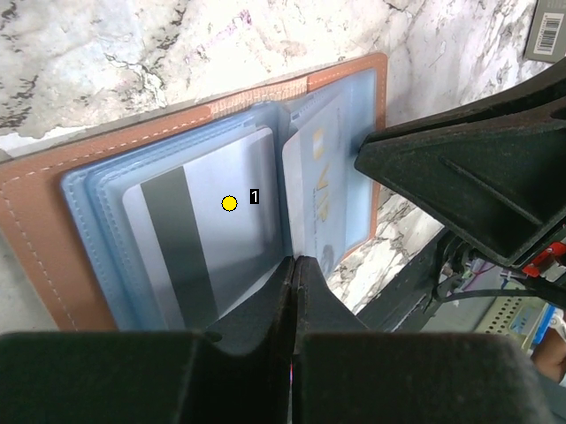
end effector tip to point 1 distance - 3.9 cm
